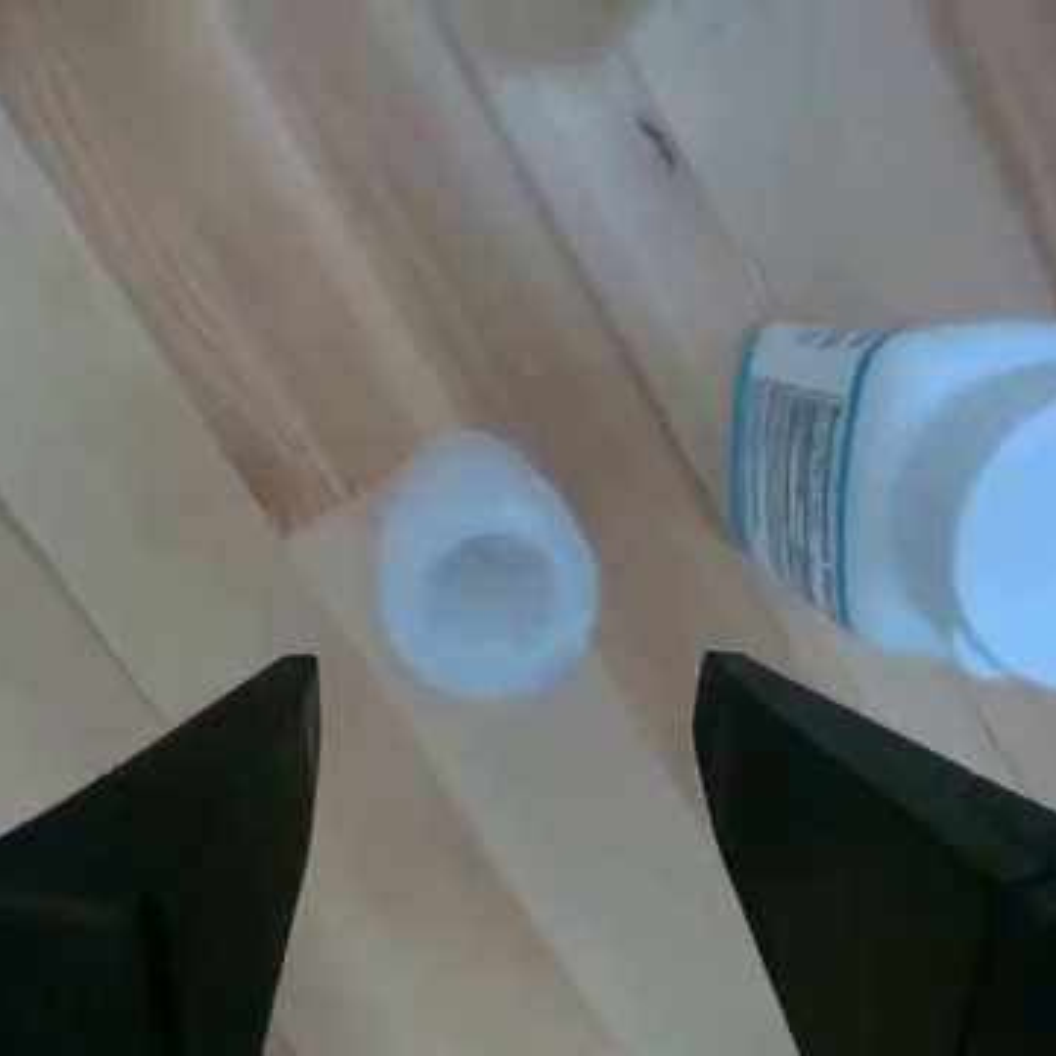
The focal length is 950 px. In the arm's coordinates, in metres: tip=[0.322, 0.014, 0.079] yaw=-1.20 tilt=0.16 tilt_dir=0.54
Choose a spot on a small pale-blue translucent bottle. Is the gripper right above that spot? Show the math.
Small pale-blue translucent bottle: at (482, 573)
Going straight down, the gripper lands at: (507, 627)
Offset right in the picture ≈ -0.003 m
Offset up in the picture ≈ 0.008 m
Picture right, in the arm's axes = (cos(yaw), sin(yaw)) = (cos(-1.20), sin(-1.20)) = (0.362, -0.932)
Picture up, in the arm's axes = (-sin(yaw), cos(yaw)) = (0.932, 0.362)
Move = offset right · picture right + offset up · picture up = -0.003 · (0.362, -0.932) + 0.008 · (0.932, 0.362) = (0.006, 0.006) m
New position = tip + move = (0.322, 0.014) + (0.006, 0.006) = (0.328, 0.020) m
Length of the move = √(0.006² + 0.006²) = 0.008 m
Lined up (within 0.02 m)? 0.008 < 0.02, so yes
